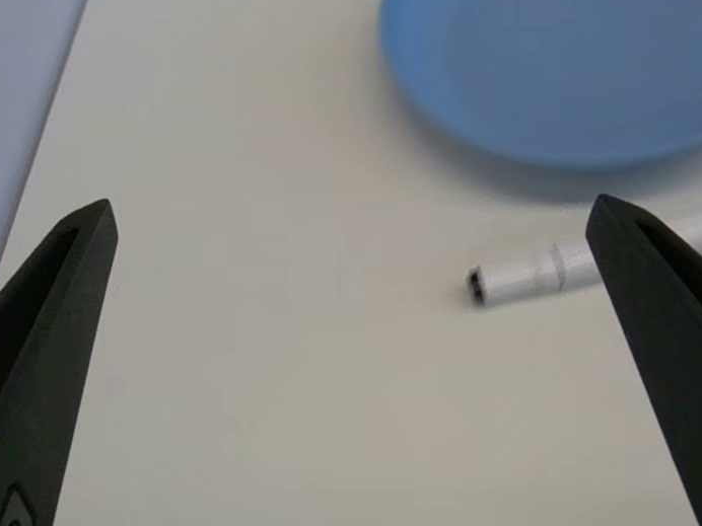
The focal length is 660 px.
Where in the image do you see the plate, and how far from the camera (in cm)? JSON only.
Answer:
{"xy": [605, 19], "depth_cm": 33.9}

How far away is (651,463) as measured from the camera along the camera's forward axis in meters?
0.251

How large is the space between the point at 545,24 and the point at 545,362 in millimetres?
182

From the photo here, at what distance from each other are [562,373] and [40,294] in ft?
0.745

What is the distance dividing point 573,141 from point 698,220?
0.212ft

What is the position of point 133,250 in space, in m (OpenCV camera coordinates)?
(-0.123, -0.007, 0.361)

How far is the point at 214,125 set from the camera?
389mm

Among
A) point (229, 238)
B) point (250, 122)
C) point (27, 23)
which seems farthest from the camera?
point (27, 23)

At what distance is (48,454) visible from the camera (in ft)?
0.273

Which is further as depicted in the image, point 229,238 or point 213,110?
point 213,110

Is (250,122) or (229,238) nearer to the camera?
(229,238)

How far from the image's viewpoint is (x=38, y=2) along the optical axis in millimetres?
433

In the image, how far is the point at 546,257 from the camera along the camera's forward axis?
0.291 m

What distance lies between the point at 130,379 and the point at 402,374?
0.452 feet

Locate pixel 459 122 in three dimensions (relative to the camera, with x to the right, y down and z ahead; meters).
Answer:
(0.053, -0.070, 0.327)

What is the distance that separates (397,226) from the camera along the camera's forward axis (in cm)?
32.5

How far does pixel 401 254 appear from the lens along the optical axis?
1.041ft

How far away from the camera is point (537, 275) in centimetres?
29.0
